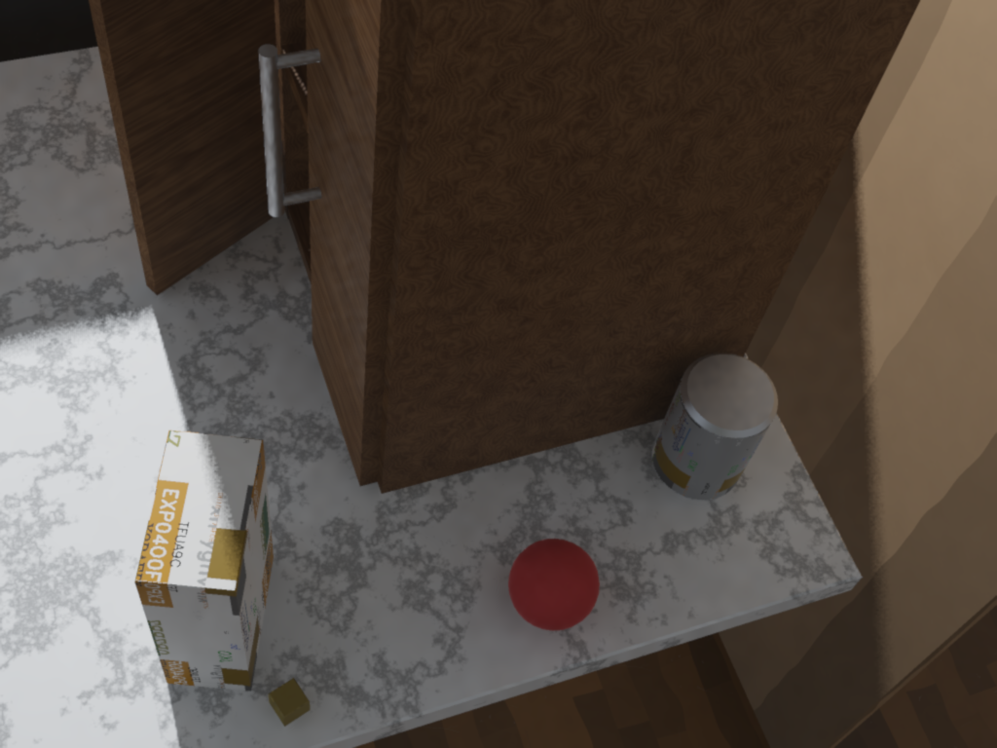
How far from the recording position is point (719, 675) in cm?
183.0

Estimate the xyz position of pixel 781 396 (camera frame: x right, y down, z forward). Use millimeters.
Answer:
(329, 27, 1515)

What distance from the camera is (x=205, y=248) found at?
3.588ft

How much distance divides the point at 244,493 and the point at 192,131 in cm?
31.6

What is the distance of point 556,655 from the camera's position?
0.960 metres

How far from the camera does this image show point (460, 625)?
3.164 ft

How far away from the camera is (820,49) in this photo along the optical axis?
28.67 inches

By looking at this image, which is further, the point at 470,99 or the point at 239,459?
the point at 239,459

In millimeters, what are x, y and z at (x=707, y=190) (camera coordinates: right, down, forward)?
(130, -114, 810)

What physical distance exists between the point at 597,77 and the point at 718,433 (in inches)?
13.85

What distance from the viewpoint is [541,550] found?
0.937 meters

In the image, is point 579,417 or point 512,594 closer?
point 512,594

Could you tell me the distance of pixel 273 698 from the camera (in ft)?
2.951

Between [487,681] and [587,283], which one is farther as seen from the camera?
[487,681]

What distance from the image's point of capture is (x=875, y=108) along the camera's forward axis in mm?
1207

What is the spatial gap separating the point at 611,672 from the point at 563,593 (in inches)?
36.91

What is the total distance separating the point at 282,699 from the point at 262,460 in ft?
0.601
